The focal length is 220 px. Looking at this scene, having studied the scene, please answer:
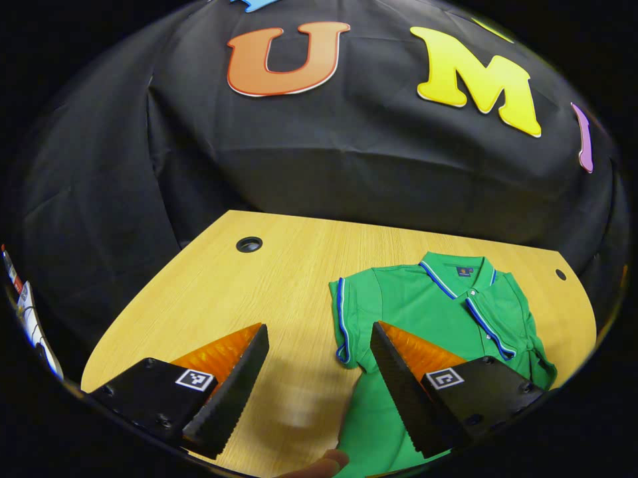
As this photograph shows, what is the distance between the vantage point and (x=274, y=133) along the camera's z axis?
397 mm

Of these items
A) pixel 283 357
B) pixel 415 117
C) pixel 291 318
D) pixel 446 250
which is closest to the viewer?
pixel 283 357

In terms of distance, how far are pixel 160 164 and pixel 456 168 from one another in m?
0.731

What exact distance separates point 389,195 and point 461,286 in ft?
0.842

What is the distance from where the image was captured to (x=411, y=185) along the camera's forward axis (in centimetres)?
40.6

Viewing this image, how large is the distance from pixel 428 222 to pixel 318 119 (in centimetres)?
35.2

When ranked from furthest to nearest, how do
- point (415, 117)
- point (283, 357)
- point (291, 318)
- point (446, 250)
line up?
point (446, 250) → point (415, 117) → point (291, 318) → point (283, 357)

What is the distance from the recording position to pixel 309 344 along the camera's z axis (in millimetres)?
219

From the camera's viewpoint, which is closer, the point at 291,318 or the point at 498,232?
the point at 291,318

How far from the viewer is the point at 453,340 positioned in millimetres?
209

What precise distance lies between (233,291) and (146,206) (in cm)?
42.6

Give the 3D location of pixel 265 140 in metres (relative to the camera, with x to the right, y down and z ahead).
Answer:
(-0.117, -0.244, 0.407)

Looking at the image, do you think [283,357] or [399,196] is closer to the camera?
[283,357]

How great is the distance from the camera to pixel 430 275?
0.321 meters

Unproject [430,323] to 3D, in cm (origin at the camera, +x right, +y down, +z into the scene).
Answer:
(15.2, 13.0, 23.9)

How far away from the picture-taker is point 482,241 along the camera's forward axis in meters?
0.419

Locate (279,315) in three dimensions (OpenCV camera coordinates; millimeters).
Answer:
(-52, 113, 256)

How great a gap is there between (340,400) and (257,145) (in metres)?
0.518

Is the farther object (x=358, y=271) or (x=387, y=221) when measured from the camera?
(x=387, y=221)

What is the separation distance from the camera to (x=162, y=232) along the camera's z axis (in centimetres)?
50.4

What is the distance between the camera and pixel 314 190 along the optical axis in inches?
18.06

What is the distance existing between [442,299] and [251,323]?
0.279 meters

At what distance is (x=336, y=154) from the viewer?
402 millimetres
